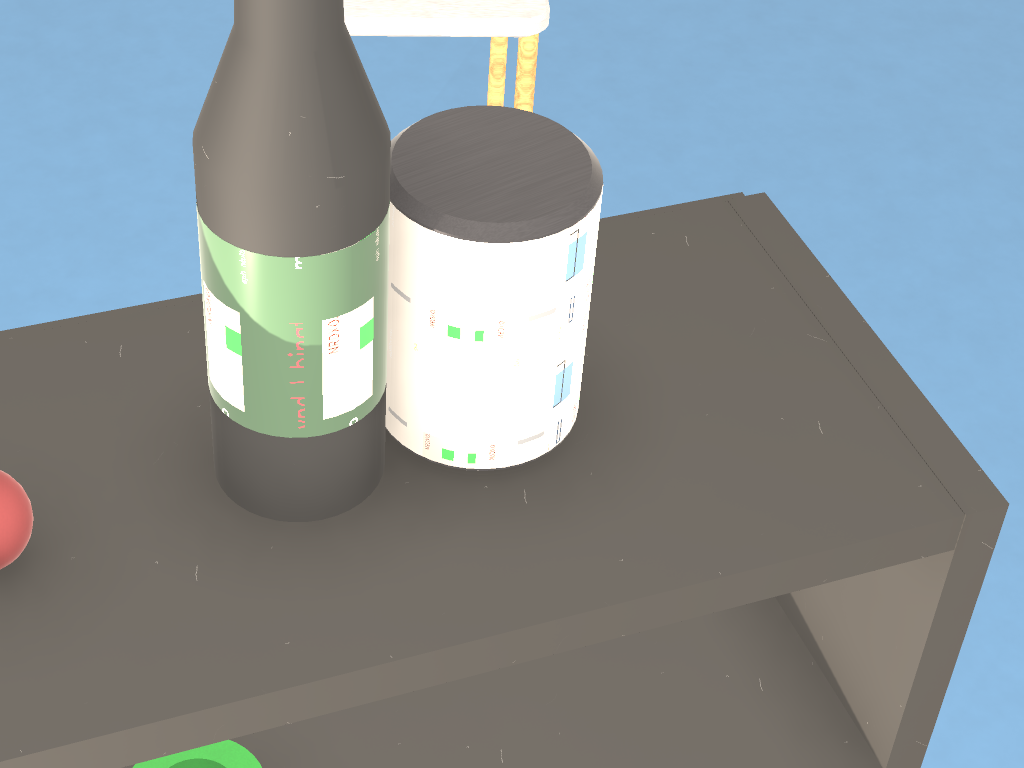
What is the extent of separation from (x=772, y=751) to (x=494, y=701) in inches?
4.55

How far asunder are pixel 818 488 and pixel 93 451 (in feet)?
0.84

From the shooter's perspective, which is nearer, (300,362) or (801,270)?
(300,362)

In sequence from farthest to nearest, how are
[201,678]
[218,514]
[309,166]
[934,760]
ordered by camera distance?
[934,760], [218,514], [201,678], [309,166]

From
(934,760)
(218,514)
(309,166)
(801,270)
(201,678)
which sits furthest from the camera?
(934,760)

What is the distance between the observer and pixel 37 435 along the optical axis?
666 mm

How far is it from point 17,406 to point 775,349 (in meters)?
0.28

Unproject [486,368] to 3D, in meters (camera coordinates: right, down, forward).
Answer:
(-0.009, -0.005, 0.627)

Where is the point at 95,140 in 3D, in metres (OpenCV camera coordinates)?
(-0.693, -0.405, 3.125)

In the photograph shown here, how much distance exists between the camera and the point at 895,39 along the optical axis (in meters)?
3.51

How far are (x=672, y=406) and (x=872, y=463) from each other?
2.98 inches

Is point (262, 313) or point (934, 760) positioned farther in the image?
point (934, 760)

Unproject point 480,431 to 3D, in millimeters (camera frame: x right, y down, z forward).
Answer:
(-11, 16, 647)

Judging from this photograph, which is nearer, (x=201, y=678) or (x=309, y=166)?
(x=309, y=166)

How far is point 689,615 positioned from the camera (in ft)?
2.11

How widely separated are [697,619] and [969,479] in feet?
0.58

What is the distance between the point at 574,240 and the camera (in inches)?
23.89

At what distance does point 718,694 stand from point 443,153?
288 millimetres

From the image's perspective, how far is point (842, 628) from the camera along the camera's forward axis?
2.536ft

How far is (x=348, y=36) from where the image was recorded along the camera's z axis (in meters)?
0.55

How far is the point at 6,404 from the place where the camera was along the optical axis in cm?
67.6

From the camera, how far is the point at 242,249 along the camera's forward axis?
567 millimetres

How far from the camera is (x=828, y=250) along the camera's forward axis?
301.9cm
